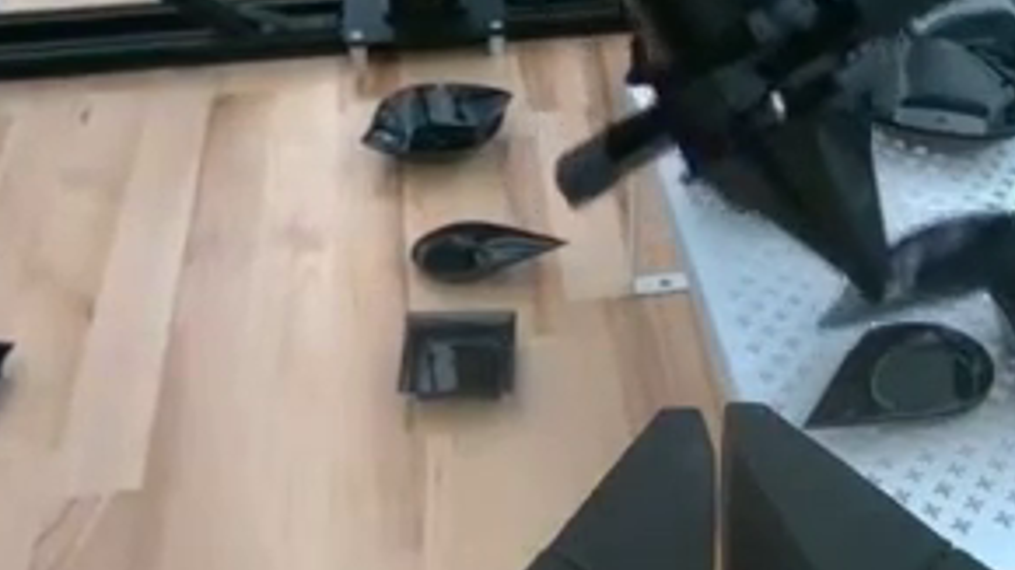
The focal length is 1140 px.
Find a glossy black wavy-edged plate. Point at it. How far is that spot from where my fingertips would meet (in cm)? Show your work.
Where the fingertips would meet: at (722, 451), depth ~ 10.9 cm
Glossy black wavy-edged plate: at (435, 124), depth ~ 76.7 cm
Ahead = object depth - fingertip depth = 76.7 - 10.9 = 65.8 cm
Right of the fingertips ~ -12.9 cm
Down from the fingertips ~ -10.9 cm
Straight-line distance = sqrt(ahead**2 + right**2 + down**2) = sqrt(65.8**2 + (-12.9)**2 + (-10.9)**2) = 67.9 cm
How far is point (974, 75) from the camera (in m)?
0.561
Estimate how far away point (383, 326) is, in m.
0.658
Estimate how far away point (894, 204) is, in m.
0.526
